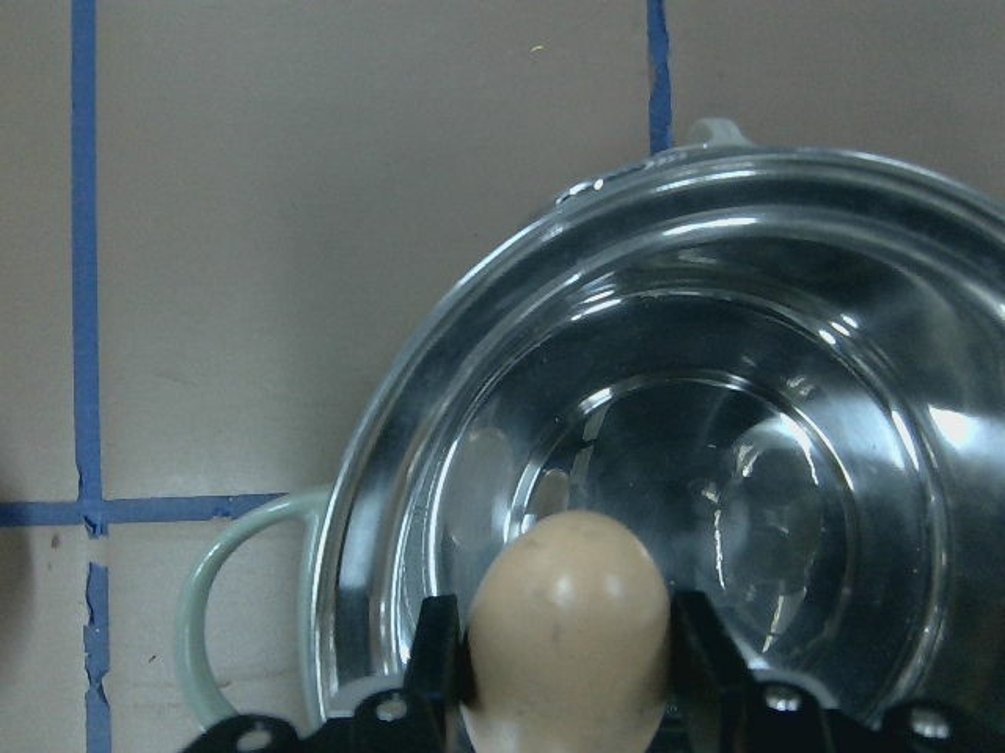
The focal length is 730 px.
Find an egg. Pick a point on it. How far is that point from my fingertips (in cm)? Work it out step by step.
Where the fingertips would meet: at (562, 639), depth ≈ 16.0 cm
Egg: at (570, 607), depth ≈ 13.7 cm
Ahead = object depth - fingertip depth = 13.7 - 16.0 = -2.3 cm
Right of the fingertips ≈ 0.0 cm
Down from the fingertips ≈ -1.5 cm
Straight-line distance = √(ahead² + right² + down²) = √((-2.3)² + 0.0² + (-1.5)²) = 2.7 cm
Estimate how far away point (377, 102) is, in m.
0.295
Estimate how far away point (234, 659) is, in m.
0.286
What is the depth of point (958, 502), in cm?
23.9
